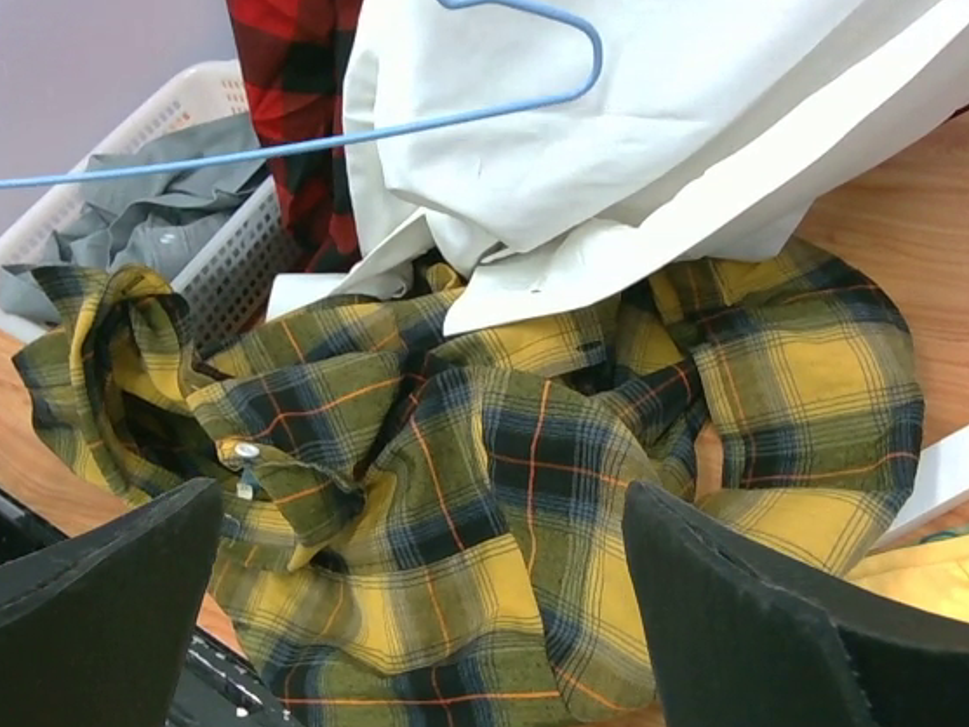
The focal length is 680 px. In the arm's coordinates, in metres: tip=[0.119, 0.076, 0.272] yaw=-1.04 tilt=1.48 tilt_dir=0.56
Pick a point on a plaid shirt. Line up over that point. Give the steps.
Plaid shirt: pixel (421, 581)
Spot straight below the gripper: (566, 699)
Error right in the image ≈ -0.072 m
Error up in the image ≈ 0.064 m
Image right, in the arm's axes = (cos(yaw), sin(yaw)) = (cos(-1.04), sin(-1.04)) = (0.506, -0.862)
Image up, in the arm's axes = (-sin(yaw), cos(yaw)) = (0.862, 0.506)
Move = error right × image right + error up × image up = -0.072 × (0.506, -0.862) + 0.064 × (0.862, 0.506) = (0.019, 0.094) m
Goal = tip + move = (0.119, 0.076) + (0.019, 0.094) = (0.138, 0.170) m
Distance to move = √(0.019² + 0.094²) = 0.096 m
Lined up to begin with (within 0.02 m)? 0.096 ≥ 0.02, so no
